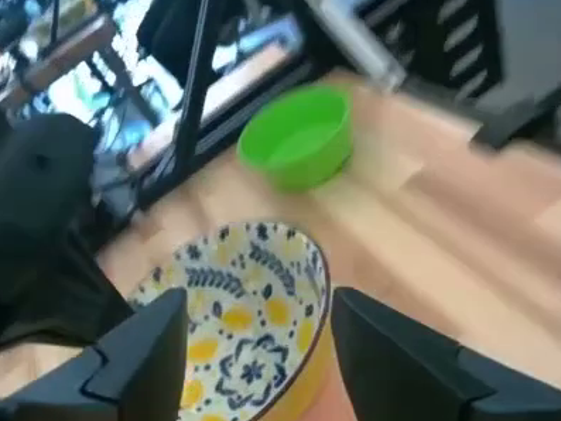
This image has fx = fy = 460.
- Tell me if the green bowl is wider than 3 inches.
- yes
- So how far away from us is the green bowl in this picture? [inches]
- about 16.4 inches
